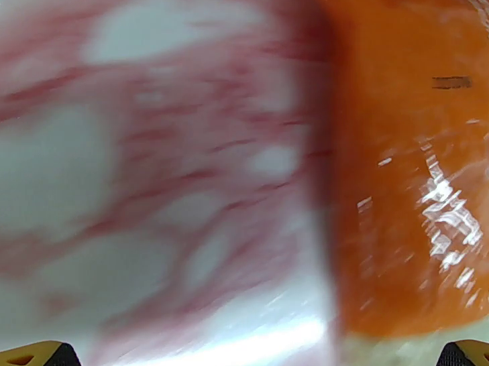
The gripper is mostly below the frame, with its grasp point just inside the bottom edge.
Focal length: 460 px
### How far is the orange bag at 463,90 displaced sideways from the gripper fingers?
(A) 3.1 in to the right (B) 3.1 in to the left
A

### How far ahead of the fingertips is the orange bag at 463,90, measured along the gripper's pointing direction?
(A) 1.9 in (B) 0.9 in (C) 2.8 in (D) 1.3 in
C

